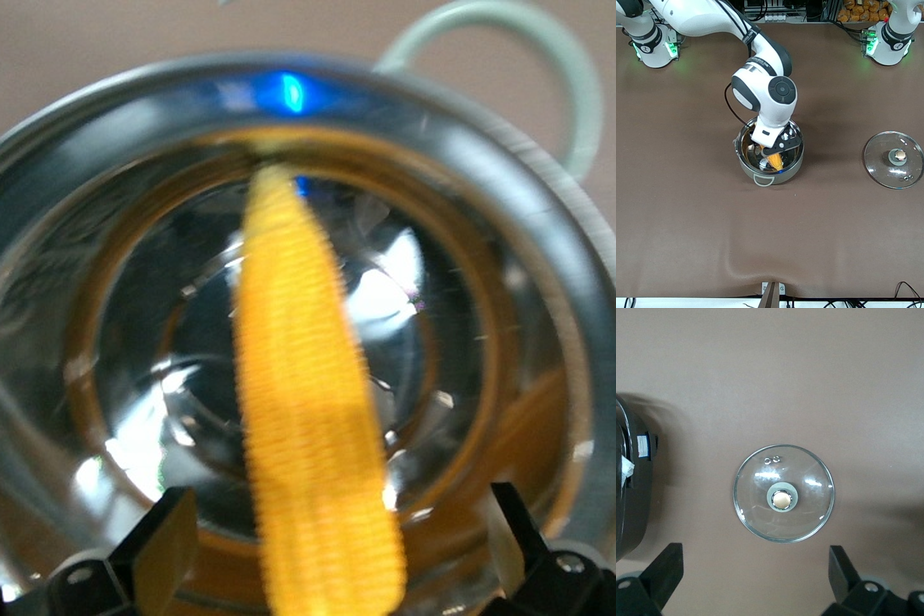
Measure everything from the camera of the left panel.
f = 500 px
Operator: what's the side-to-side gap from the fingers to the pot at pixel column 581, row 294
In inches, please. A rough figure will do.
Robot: 3 in to the right
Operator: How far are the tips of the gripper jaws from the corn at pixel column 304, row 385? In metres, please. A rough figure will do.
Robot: 0.05 m
